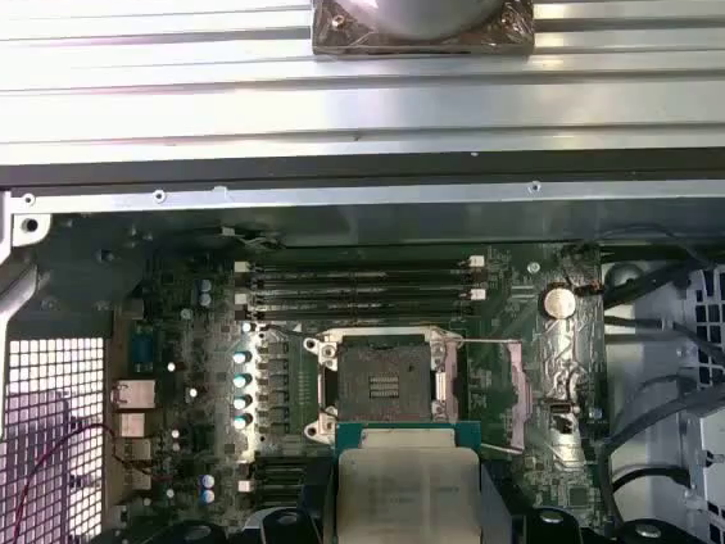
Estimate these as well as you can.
(1) What's the distance to the cpu at (407, 498) from the camera position in cm? Roughly is fine. Leave out the unit.
Solution: 15
(2) farther from camera: pixel (413, 185) than pixel (521, 32)?
Solution: no
(3) Quick one: depth of pixel (49, 341) in cm? Roughly is fine. Leave out the unit.
Solution: 25
